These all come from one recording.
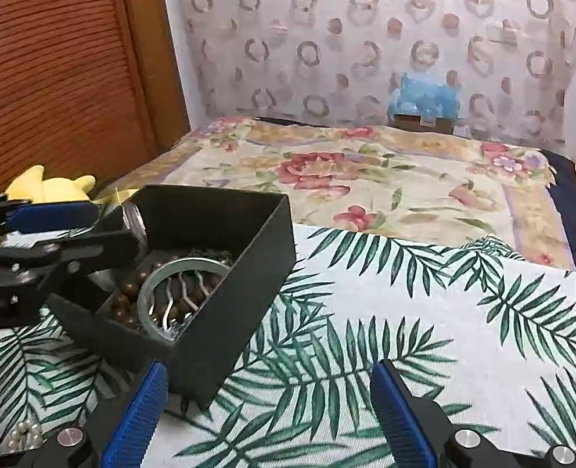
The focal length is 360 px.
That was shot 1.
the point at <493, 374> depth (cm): 16.6
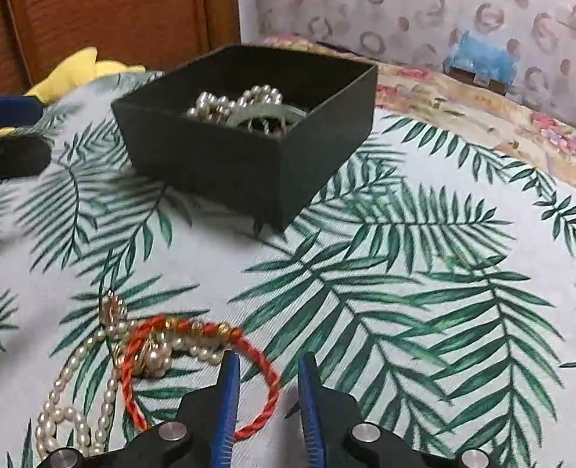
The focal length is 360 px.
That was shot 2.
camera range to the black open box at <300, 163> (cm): 17.7
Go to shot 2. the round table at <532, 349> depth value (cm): 13.6
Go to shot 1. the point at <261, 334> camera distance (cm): 21.3
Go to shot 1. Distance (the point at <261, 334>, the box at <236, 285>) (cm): 4.7
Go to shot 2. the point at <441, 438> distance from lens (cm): 11.2
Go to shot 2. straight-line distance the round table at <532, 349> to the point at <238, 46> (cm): 29.4
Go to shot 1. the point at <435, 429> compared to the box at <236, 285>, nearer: point at <435, 429>
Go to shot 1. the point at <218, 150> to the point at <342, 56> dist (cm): 104.4
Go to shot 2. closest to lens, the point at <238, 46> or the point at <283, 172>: point at <283, 172>
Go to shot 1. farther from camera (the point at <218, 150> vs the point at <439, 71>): point at <439, 71>
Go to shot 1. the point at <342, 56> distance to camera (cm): 181.0
